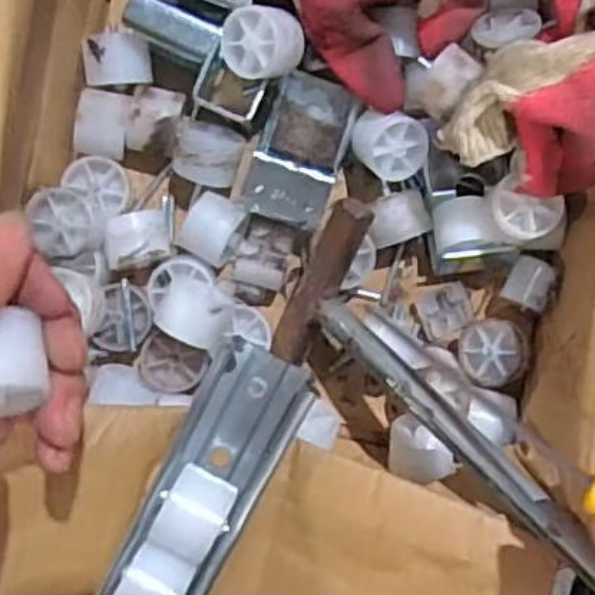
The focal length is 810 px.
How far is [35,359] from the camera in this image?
263 mm

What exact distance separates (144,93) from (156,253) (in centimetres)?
8.3

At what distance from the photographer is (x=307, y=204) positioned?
0.421 m

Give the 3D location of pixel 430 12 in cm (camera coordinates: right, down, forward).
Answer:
(6.8, -14.7, 40.6)

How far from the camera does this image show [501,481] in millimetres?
353

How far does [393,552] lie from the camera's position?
362mm

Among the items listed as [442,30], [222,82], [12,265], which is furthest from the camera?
[222,82]

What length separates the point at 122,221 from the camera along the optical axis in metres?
0.416

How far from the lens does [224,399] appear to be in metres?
0.372

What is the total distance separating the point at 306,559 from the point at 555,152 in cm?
22.5

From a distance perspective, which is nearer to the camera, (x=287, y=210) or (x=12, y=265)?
(x=12, y=265)

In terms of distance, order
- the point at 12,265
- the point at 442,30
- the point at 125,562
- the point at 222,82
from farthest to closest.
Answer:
the point at 222,82 → the point at 442,30 → the point at 125,562 → the point at 12,265

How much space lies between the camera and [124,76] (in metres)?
0.422

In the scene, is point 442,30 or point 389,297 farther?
point 389,297

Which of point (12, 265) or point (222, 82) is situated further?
point (222, 82)

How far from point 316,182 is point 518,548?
199 millimetres

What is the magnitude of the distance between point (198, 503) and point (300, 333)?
0.369 ft

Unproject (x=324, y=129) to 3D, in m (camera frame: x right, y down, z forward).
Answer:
(0.014, -0.087, 0.415)

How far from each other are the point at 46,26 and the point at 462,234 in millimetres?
229

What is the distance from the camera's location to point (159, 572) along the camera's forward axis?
1.122ft

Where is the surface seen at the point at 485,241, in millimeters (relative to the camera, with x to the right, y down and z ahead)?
(99, -30, 423)

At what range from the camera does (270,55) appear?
393 millimetres

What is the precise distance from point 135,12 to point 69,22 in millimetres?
37
